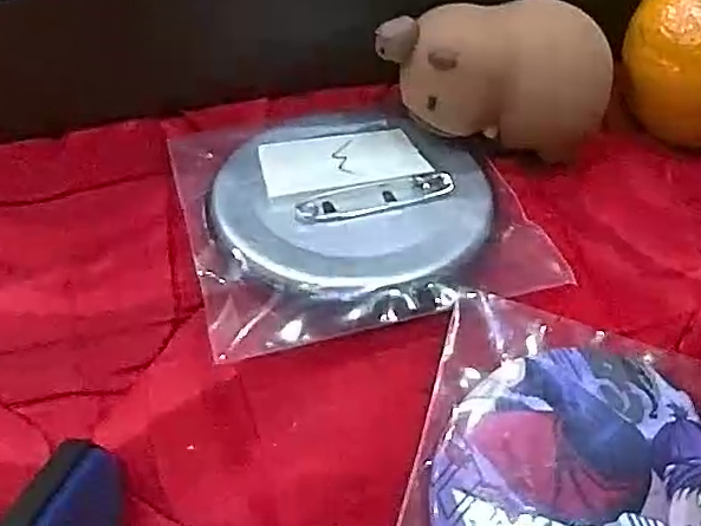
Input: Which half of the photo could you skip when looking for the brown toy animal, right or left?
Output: Left.
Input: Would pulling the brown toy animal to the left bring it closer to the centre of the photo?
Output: Yes.
